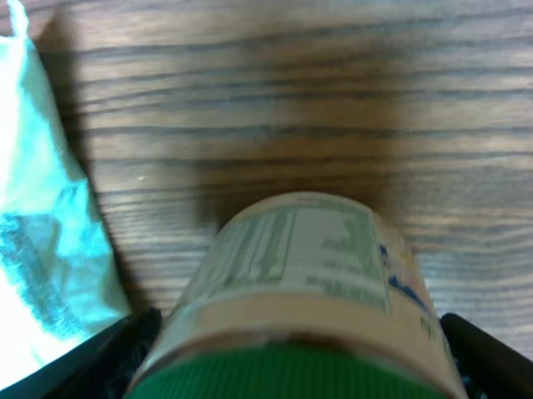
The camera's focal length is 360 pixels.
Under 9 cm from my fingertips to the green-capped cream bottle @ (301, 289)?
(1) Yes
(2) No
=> 1
